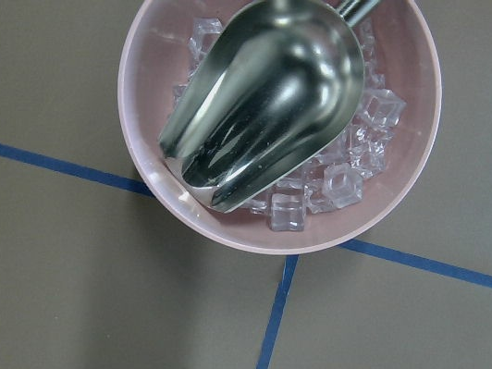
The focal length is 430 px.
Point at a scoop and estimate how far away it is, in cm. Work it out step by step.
Position in the image: (276, 90)
Edge pixels: (211, 48), (337, 134)
Span in pixels = sqrt((337 - 211)^2 + (134 - 48)^2) = 153 px
Real span ≈ 9.8 cm
Depth = focal length * real span / span in pixels = 430 * 9.8 / 153 = 27.5 cm
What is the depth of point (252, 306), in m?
0.36
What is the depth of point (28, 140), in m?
0.36
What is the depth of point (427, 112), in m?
0.28
